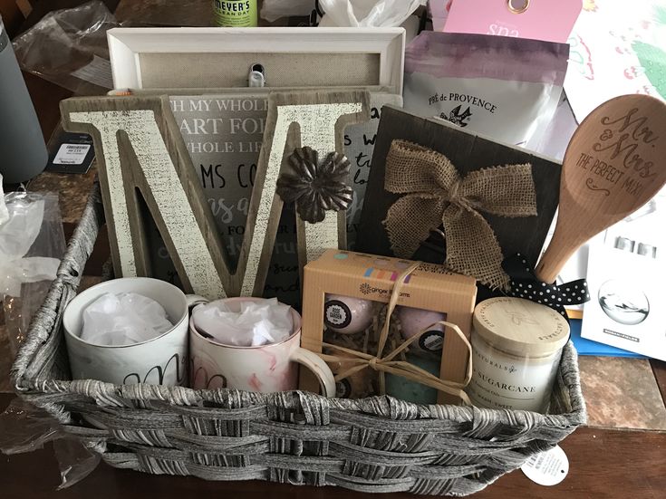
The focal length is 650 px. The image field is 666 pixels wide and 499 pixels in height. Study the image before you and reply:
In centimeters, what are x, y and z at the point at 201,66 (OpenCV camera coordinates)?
(-14, -20, 72)

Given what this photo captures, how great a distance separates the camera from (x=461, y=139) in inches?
24.7

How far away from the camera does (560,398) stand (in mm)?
570

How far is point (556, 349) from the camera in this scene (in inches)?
21.7

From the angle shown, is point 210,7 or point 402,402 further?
point 210,7

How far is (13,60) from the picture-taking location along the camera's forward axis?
0.91 metres

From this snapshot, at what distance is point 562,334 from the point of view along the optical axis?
0.56m

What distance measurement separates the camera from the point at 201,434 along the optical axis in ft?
1.79

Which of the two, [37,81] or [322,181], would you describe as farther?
[37,81]

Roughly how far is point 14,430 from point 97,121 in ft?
1.06

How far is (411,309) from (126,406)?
0.87 feet

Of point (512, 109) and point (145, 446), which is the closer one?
point (145, 446)

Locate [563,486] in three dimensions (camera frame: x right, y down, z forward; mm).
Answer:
(220, 227, 625)

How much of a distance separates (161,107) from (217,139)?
0.07m

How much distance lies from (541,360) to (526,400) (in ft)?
0.14

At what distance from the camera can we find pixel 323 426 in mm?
528

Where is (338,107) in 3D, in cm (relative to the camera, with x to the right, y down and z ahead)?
(1, -14, 64)

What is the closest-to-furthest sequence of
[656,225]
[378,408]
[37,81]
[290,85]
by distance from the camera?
[378,408]
[290,85]
[656,225]
[37,81]

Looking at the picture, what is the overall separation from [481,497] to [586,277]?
1.10ft

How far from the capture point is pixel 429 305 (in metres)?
0.60

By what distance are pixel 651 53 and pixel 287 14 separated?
63cm

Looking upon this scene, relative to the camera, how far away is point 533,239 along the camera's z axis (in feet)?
2.09

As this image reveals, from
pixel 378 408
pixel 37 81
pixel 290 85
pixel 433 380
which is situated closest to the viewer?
pixel 378 408
